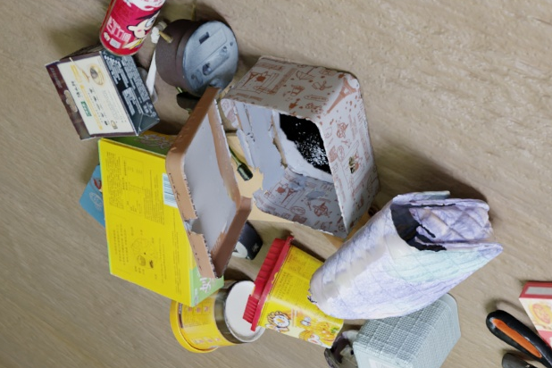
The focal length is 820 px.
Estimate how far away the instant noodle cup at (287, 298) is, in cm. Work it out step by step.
Opposite edges: (292, 236), (261, 328)
Physical size ≈ 12.9 cm
Size in pixels = sqrt((292 - 261)^2 + (328 - 236)^2) = 97 px
Depth = focal length * physical size / size in pixels = 820 * 12.9 / 97 = 109.1 cm
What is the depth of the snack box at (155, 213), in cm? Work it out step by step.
Opposite edges: (128, 137), (188, 305)
Physical size ≈ 23.8 cm
Size in pixels = sqrt((188 - 128)^2 + (305 - 137)^2) = 178 px
Depth = focal length * physical size / size in pixels = 820 * 23.8 / 178 = 109.6 cm
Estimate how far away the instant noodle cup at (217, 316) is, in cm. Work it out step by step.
Opposite edges: (169, 313), (252, 291)
Physical size ≈ 13.2 cm
Size in pixels = sqrt((252 - 169)^2 + (313 - 291)^2) = 86 px
Depth = focal length * physical size / size in pixels = 820 * 13.2 / 86 = 125.9 cm
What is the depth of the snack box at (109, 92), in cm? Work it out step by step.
Opposite edges: (87, 47), (129, 136)
Physical size ≈ 12.4 cm
Size in pixels = sqrt((129 - 87)^2 + (136 - 47)^2) = 98 px
Depth = focal length * physical size / size in pixels = 820 * 12.4 / 98 = 103.8 cm
